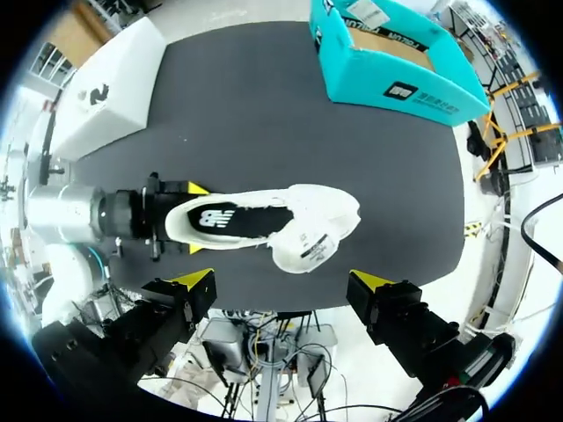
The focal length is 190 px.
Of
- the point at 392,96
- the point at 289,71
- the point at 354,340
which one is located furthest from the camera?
the point at 354,340

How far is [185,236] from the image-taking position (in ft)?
0.791

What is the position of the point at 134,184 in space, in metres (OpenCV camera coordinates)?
(-0.336, -0.052, 0.320)

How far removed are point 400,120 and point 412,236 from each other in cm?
25.7

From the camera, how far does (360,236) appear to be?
0.326m

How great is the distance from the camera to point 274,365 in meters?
0.750

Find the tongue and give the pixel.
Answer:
[308,246]

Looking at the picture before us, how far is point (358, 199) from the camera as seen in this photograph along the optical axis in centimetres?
32.4

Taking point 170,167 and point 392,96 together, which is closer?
point 392,96

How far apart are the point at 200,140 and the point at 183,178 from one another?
81 millimetres

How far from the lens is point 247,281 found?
0.329 m

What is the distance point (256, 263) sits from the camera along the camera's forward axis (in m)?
0.327

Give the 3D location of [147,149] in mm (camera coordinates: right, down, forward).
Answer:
(-299, -127, 317)

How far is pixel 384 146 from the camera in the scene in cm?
32.2

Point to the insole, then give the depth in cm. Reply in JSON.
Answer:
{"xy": [233, 220], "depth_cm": 28.7}

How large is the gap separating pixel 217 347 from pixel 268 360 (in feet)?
0.983

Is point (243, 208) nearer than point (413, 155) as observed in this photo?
Yes

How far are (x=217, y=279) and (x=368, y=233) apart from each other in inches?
11.92

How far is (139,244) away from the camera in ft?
1.070
